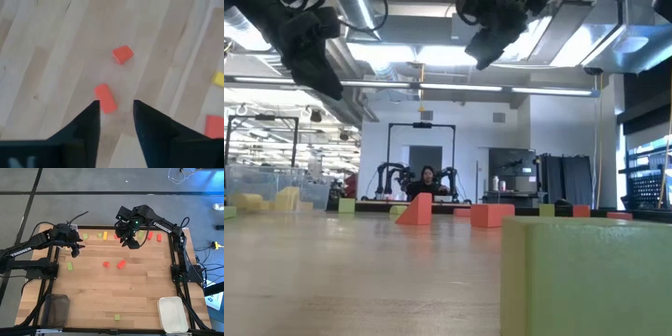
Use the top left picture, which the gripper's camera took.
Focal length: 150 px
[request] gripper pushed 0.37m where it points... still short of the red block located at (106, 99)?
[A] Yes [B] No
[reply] [B]
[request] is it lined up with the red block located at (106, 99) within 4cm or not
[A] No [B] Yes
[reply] [A]
